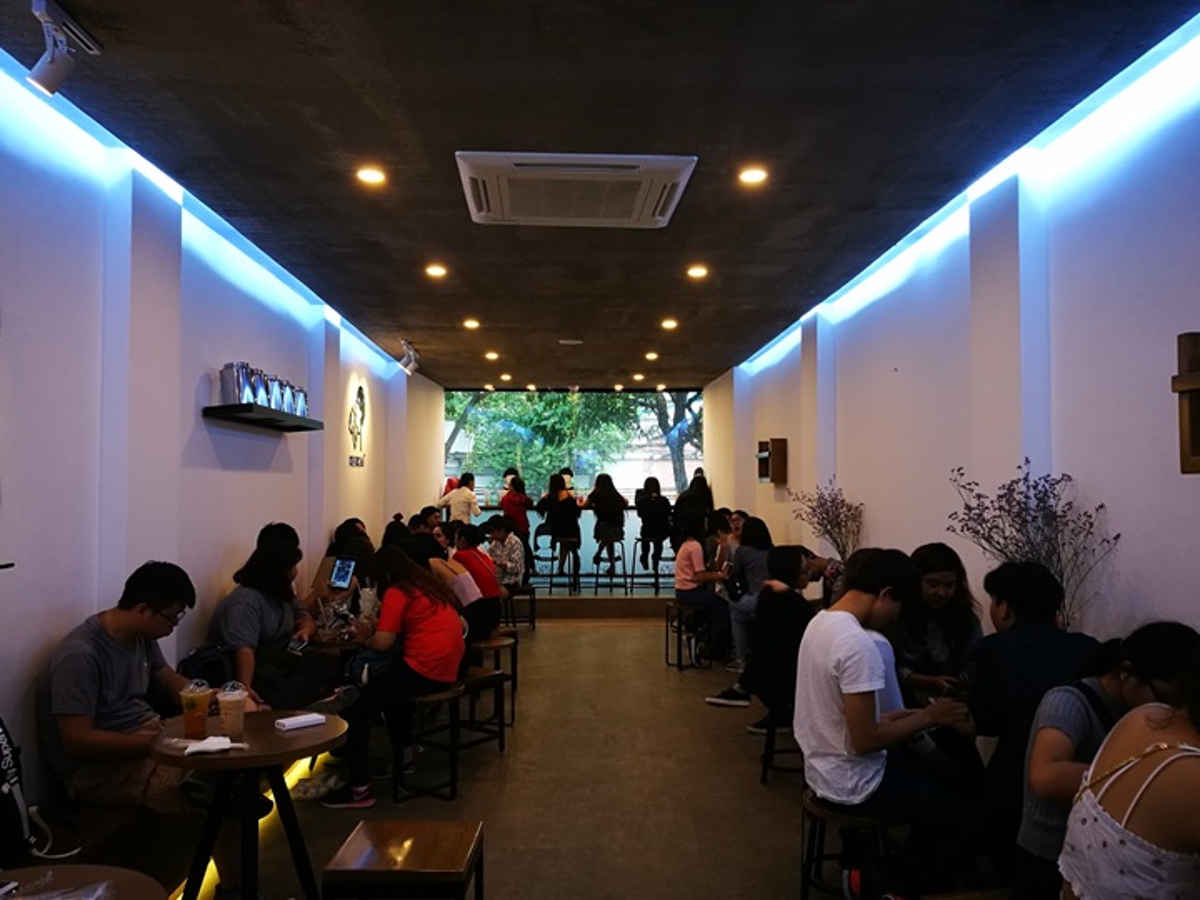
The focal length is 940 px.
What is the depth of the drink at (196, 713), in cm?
278.0
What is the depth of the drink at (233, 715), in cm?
293.3
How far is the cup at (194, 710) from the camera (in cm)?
278.0
